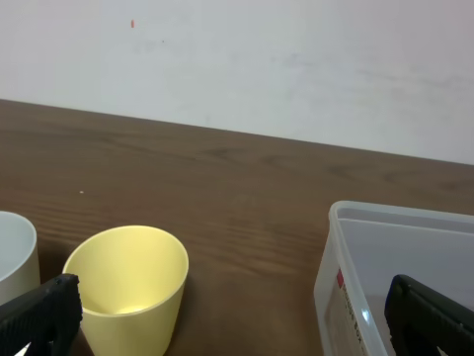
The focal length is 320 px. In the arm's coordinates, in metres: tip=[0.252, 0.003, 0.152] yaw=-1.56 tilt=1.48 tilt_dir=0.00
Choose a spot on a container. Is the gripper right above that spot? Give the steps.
Container: pixel (471, 256)
Spot straight below the gripper: below the image
Error right in the image ≈ 0.240 m
Error up in the image ≈ 0.149 m
Image right, in the arm's axes = (cos(yaw), sin(yaw)) = (cos(-1.56), sin(-1.56)) = (0.011, -1.000)
Image up, in the arm's axes = (-sin(yaw), cos(yaw)) = (1.000, 0.011)
Move = error right · image right + error up · image up = 0.240 · (0.011, -1.000) + 0.149 · (1.000, 0.011) = (0.152, -0.238) m
Goal = tip + move = (0.252, 0.003) + (0.152, -0.238) = (0.404, -0.235) m
Distance to move = √(0.152² + (-0.238)²) = 0.282 m
Lined up (within 0.02 m)? 0.282 ≥ 0.02, so no
